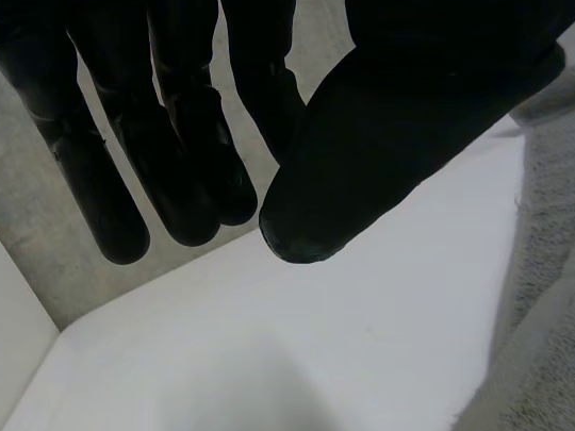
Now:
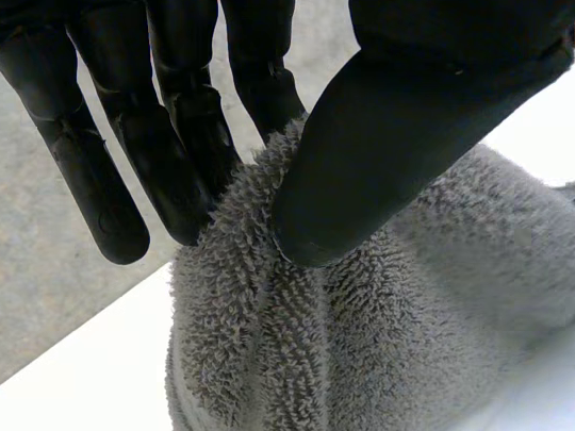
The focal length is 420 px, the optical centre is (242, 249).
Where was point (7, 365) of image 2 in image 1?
[159, 263]
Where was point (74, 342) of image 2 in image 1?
[226, 249]
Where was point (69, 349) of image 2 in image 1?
[221, 254]
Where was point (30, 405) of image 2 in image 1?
[176, 292]
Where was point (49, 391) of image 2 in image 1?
[197, 281]
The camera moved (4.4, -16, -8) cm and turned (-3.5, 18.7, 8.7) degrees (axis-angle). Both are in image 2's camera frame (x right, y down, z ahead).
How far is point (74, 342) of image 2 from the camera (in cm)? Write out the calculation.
Match in image 1: (226, 249)
Lens distortion: small
With the camera's turn undone = (226, 249) rotated by (3.5, -18.7, -8.7) degrees = (80, 236)
Shift in y = 236 − 342 = -106 px
Pixels from centre = 236 − 249 = -13 px
Depth = (focal length × move down − pixels from centre × move ahead) ÷ shift = (420 × (-16) − (-13) × (-8)) ÷ (-106) = (-6720 − 104) ÷ (-106) = -6824 ÷ (-106) = 64.4 cm
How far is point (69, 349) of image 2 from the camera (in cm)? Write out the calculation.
Match in image 1: (221, 254)
Lens distortion: small
With the camera's turn undone = (221, 254) rotated by (3.5, -18.7, -8.7) degrees = (76, 242)
Shift in y = 242 − 349 = -107 px
Pixels from centre = 242 − 249 = -7 px
Depth = (focal length × move down − pixels from centre × move ahead) ÷ shift = (420 × (-16) − (-7) × (-8)) ÷ (-107) = (-6720 − 56) ÷ (-107) = -6776 ÷ (-107) = 63.3 cm
